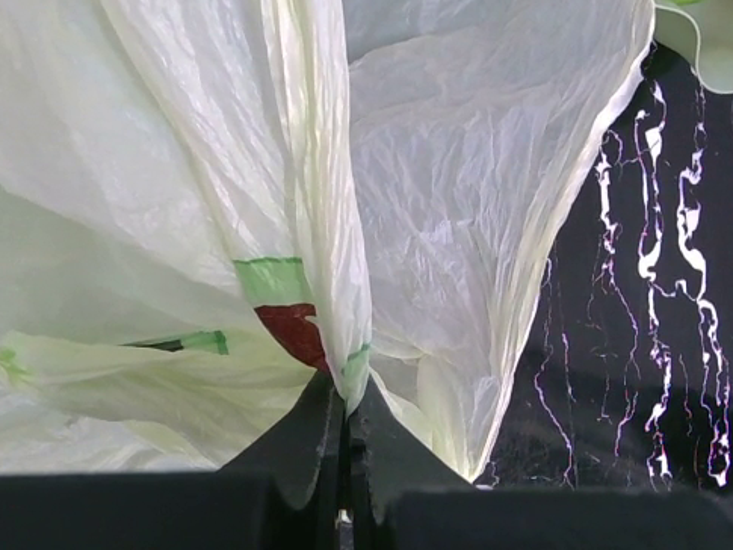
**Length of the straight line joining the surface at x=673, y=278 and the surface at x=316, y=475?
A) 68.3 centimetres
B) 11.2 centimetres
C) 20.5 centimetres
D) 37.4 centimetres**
D

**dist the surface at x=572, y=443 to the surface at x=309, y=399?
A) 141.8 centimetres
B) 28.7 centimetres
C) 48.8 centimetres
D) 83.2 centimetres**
B

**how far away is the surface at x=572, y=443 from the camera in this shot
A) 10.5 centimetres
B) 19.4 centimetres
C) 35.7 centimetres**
C

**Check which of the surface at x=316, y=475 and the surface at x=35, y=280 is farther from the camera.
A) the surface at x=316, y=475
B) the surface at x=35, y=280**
B

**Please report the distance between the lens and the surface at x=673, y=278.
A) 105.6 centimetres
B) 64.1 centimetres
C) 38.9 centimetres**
C

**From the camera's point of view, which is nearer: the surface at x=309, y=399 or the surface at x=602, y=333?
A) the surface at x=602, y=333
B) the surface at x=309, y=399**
B

